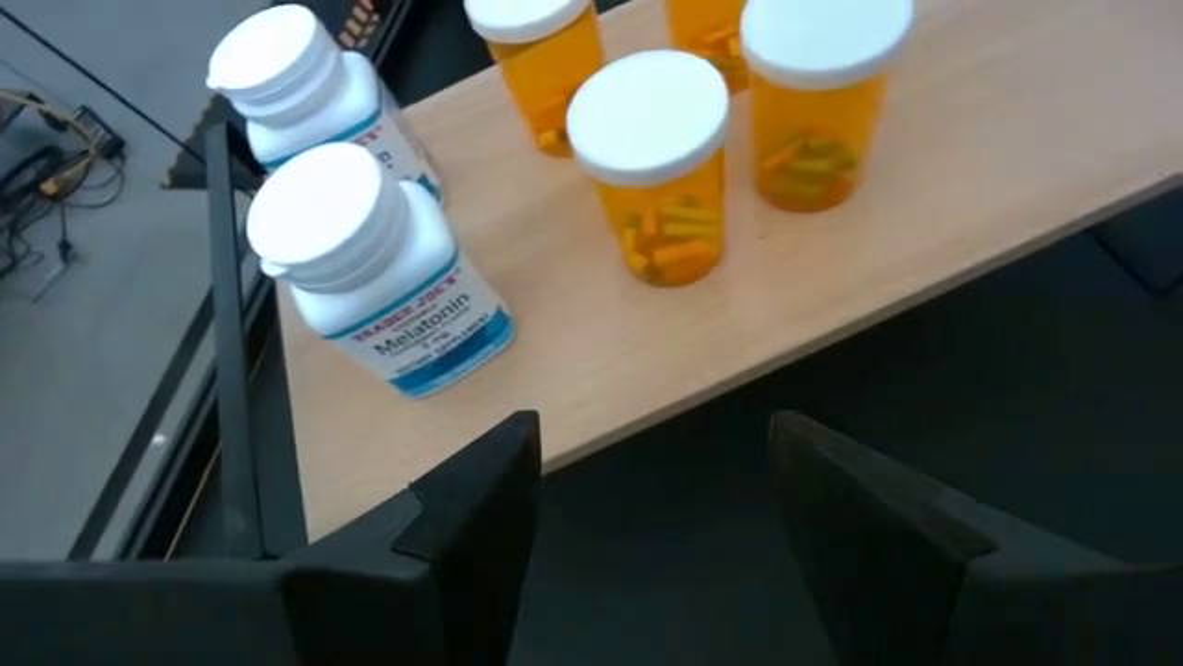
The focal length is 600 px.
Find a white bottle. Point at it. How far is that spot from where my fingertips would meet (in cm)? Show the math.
Where the fingertips would meet: at (651, 444), depth ≈ 11.0 cm
White bottle: at (346, 224), depth ≈ 14.9 cm
Forward = object depth - fingertip depth = 14.9 - 11.0 = 3.9 cm
Right of the fingertips ≈ -7.2 cm
Down from the fingertips ≈ -4.8 cm
Distance = √(forward² + right² + down²) = √(3.9² + (-7.2)² + (-4.8)²) = 9.5 cm
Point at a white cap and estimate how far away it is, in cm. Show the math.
Pixel: (647, 111)
Edges: (574, 146), (726, 89)
Apparent size = √((726 - 574)² + (146 - 89)²) = 162 px
Real size ≈ 4.3 cm
Distance from the camera = focal length × real size / apparent size = 600 × 4.3 / 162 = 15.9 cm
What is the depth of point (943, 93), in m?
0.220
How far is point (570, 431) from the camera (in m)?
0.198
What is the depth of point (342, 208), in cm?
15.1
